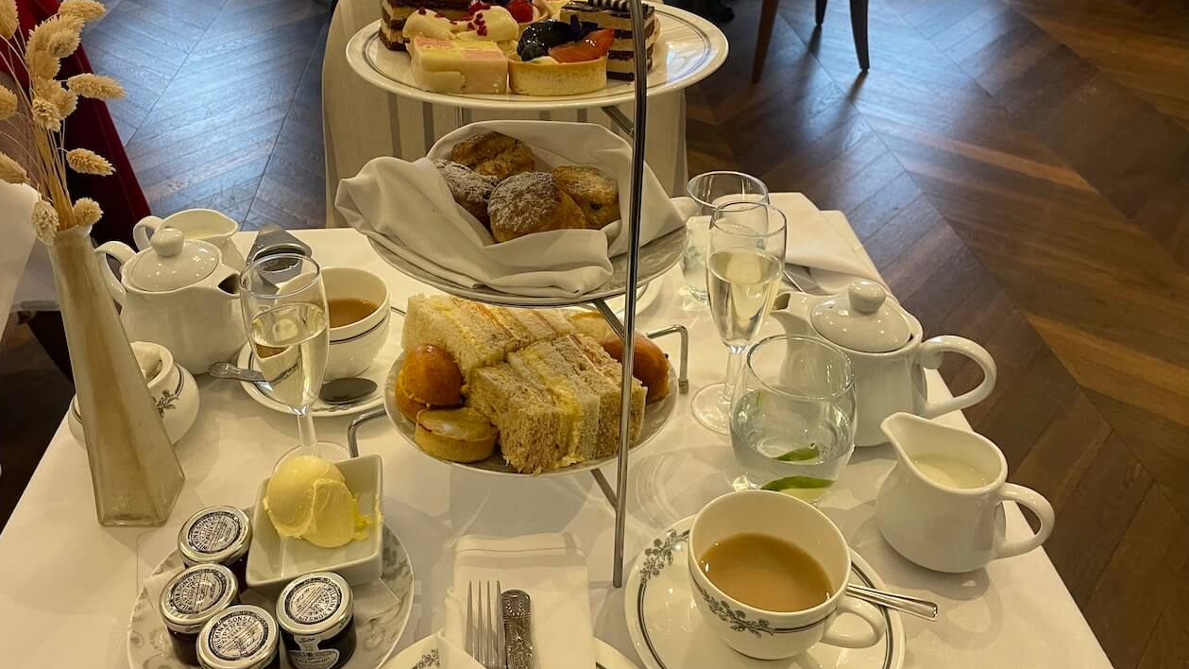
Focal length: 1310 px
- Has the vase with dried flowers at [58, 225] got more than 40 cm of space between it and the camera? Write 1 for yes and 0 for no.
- 1
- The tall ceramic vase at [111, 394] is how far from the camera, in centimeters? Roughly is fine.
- Roughly 89 cm from the viewpoint.
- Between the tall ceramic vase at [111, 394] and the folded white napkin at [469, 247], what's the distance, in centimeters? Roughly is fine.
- Around 27 cm.
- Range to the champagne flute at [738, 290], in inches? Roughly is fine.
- 37 in from the camera.
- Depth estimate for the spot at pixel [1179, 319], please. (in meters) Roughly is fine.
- About 2.02 m.
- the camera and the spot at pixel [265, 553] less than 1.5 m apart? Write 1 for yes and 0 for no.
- 1
